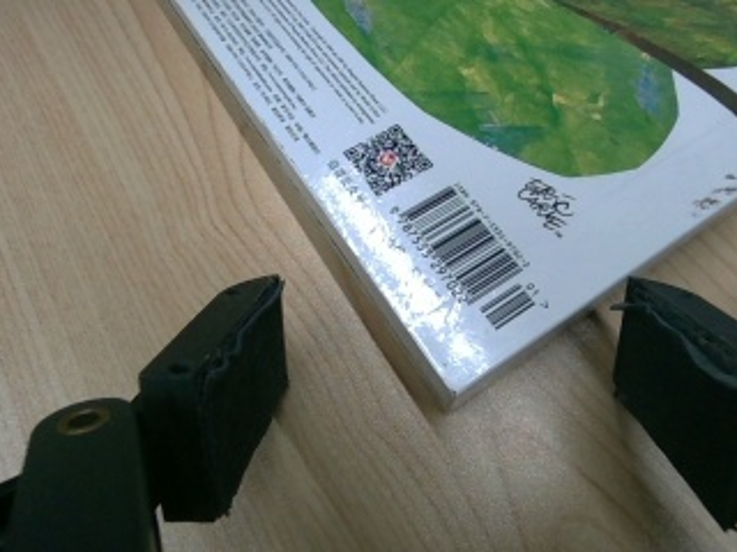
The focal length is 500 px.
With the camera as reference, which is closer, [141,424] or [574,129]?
[141,424]

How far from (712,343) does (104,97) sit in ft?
0.512

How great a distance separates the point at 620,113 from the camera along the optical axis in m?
0.118

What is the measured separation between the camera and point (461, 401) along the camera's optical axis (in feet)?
0.334

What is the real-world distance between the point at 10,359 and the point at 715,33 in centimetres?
19.2

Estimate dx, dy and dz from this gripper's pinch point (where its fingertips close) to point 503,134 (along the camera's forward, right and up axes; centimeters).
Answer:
(0.6, 1.5, 4.3)

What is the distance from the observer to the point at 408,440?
0.103 metres

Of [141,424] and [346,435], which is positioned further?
[346,435]

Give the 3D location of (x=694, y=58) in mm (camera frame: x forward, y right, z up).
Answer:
(124, 86, 57)

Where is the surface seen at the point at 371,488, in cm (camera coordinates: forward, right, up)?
(10.0, 0.1, -4.3)

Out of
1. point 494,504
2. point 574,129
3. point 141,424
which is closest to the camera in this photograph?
point 141,424

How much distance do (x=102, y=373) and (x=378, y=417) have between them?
6.1 centimetres

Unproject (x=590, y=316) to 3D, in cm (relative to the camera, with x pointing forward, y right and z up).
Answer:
(11.0, 5.1, -0.9)

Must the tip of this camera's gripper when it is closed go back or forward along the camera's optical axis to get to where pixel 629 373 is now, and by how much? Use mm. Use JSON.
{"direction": "back", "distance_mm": 28}

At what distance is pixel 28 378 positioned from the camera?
0.114 metres

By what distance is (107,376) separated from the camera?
4.44 inches

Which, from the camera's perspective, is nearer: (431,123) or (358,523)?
(358,523)

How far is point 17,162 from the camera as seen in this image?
13.7 cm

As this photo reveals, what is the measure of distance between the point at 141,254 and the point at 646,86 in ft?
0.433

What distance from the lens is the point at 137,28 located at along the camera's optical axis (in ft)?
0.508

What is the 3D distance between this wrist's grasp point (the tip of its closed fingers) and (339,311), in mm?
24

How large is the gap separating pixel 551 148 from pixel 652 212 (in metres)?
0.027

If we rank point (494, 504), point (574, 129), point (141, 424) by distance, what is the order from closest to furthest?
point (141, 424) < point (494, 504) < point (574, 129)

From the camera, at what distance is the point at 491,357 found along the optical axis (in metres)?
0.098

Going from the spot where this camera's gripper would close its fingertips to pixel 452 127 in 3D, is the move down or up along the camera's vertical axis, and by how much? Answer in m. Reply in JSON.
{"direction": "up", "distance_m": 0.044}

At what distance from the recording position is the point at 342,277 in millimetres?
118

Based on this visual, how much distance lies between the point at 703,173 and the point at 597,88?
0.033 metres
